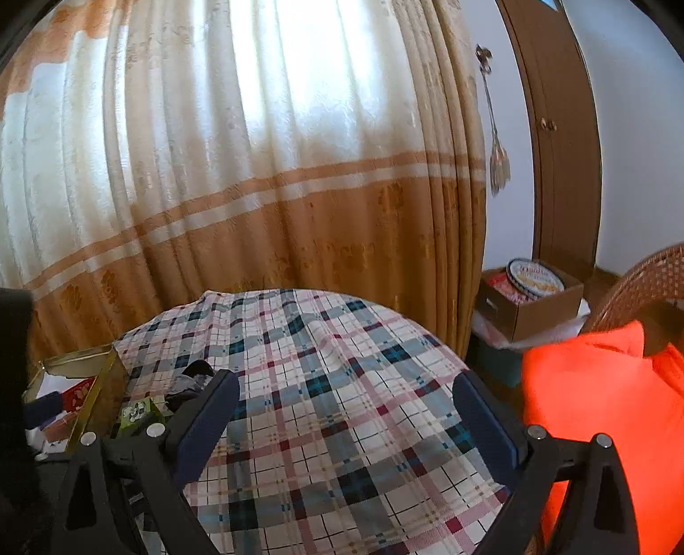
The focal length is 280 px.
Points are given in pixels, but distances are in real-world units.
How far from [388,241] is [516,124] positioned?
2.537ft

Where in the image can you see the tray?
(96, 389)

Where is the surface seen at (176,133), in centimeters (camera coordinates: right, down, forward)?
(-35.4, -31.6, 45.2)

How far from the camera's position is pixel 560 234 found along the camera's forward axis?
97.4 cm

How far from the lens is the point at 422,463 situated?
14.1 centimetres

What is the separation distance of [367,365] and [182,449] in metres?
0.196

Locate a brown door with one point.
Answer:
[560,122]

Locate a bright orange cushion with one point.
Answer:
[610,416]

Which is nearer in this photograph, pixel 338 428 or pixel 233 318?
pixel 338 428

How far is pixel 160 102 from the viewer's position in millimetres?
416

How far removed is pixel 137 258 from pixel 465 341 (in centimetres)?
101.1

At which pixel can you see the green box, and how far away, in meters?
[136, 414], 0.176 meters

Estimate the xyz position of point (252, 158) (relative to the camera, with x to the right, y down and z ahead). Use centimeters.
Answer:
(-18.3, -24.6, 50.5)

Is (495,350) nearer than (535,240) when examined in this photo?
Yes

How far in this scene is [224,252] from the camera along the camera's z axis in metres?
0.569

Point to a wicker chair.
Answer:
(654, 273)

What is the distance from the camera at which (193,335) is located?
346 millimetres

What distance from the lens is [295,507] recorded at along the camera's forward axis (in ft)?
0.420

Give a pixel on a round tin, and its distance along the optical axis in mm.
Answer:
[535, 291], 750 mm

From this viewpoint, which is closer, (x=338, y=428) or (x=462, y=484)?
(x=462, y=484)

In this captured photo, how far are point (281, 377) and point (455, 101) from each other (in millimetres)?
753

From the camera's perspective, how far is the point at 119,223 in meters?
0.486

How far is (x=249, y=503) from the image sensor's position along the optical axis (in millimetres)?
132
